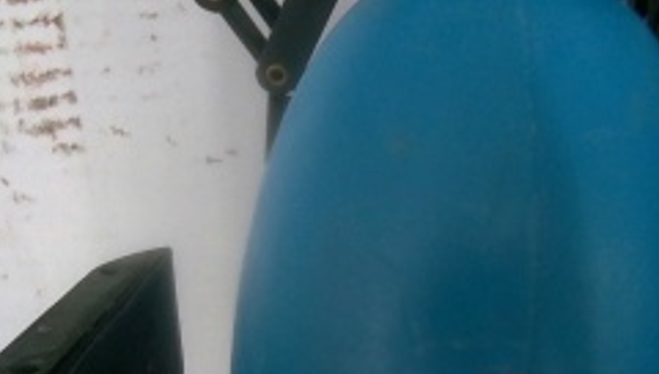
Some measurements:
spatial distance the blue shoulder at <481, 188> to the point at <201, 334>:
10.8 inches
distance to the point at <256, 136> minus distance to the blue shoulder at <481, 188>:
8.9 inches
point-to-point distance the point at <157, 155>–the point at <256, 136>:
2.0 inches
lens-to-point at <465, 317> distance:
2.4 inches
the point at <468, 191> camera range:
2.8 inches
